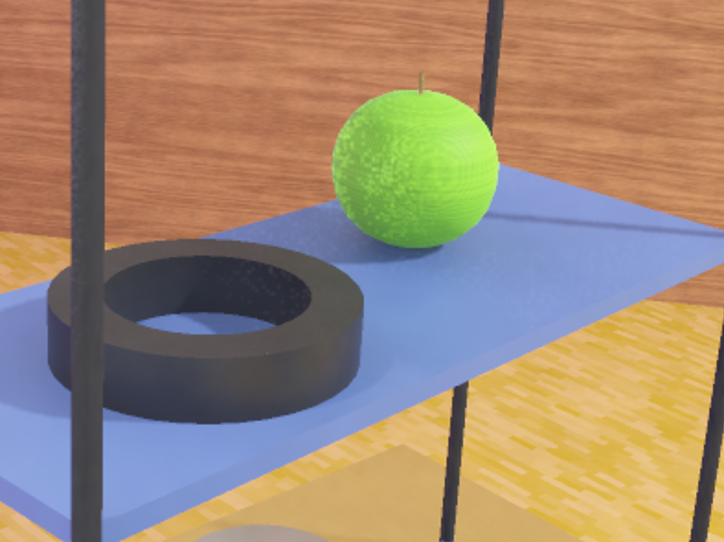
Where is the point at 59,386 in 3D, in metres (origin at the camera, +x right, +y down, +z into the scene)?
(-0.104, 0.040, 0.505)

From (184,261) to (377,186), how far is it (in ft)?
0.33

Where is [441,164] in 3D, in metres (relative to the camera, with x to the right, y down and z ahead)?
(0.034, -0.046, 0.618)

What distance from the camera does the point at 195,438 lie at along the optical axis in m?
0.48

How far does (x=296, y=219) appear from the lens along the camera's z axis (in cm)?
68.4

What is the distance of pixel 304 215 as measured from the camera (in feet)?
2.26

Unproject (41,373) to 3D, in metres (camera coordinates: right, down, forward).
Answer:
(-0.113, 0.036, 0.513)

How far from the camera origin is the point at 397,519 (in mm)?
924

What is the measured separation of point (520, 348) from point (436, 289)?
55 millimetres

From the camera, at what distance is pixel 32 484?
0.44 metres

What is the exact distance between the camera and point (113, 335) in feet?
1.60

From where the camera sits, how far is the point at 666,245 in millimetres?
683

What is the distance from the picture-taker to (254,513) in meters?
0.92

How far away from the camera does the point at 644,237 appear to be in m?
0.69
